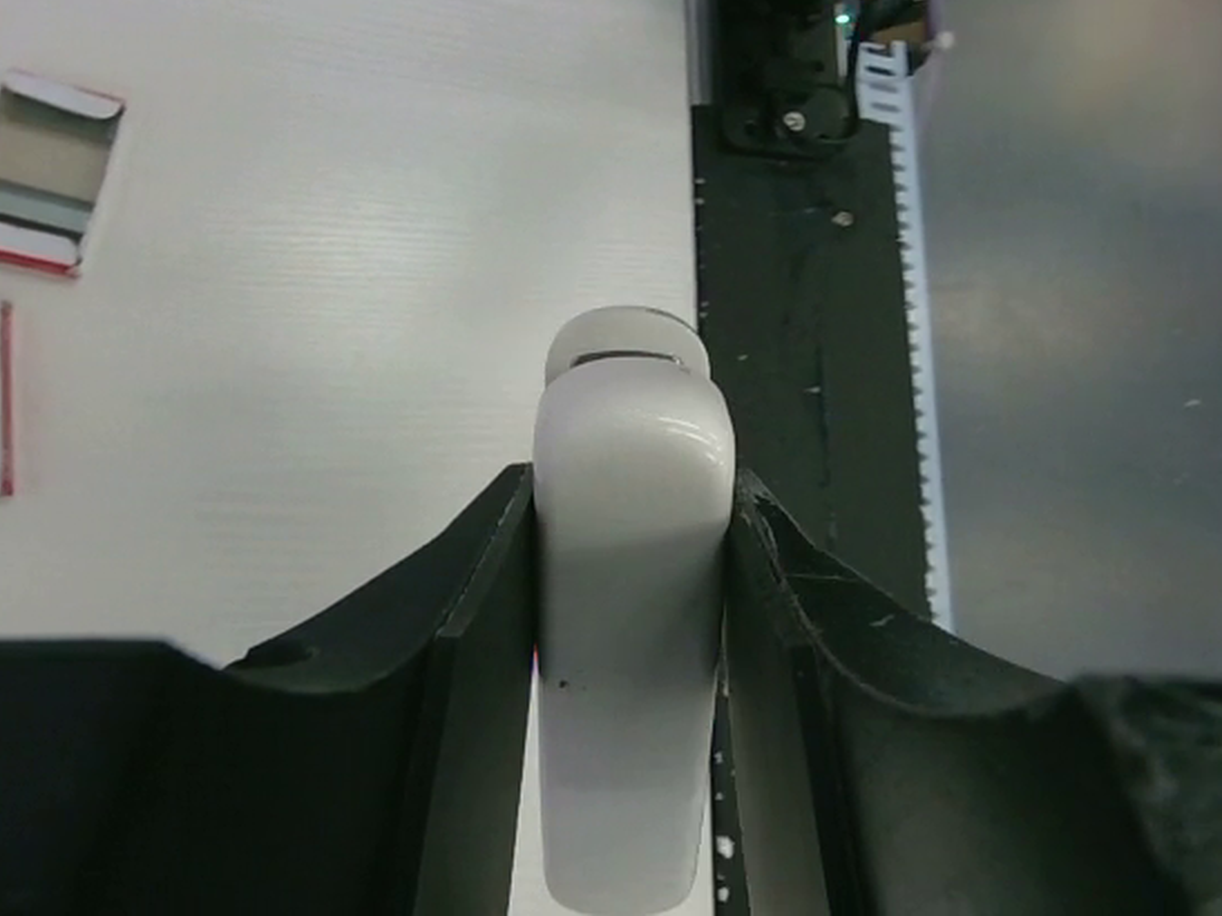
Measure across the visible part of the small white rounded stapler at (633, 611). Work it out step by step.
Actual size ≈ 2.5 cm
Endpoints: (541, 611), (720, 611)
Apparent size = 720 − 541 = 179 px
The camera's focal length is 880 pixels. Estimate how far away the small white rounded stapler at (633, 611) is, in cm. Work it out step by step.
Distance = focal length × actual size ÷ apparent size = 880 × 2.5 ÷ 179 = 12.3 cm
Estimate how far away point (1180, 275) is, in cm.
51.9
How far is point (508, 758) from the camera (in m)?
0.112
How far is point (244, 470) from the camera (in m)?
0.325
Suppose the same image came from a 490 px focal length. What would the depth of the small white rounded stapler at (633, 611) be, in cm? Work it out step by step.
Distance = focal length × actual size ÷ apparent size = 490 × 2.5 ÷ 179 = 6.8 cm
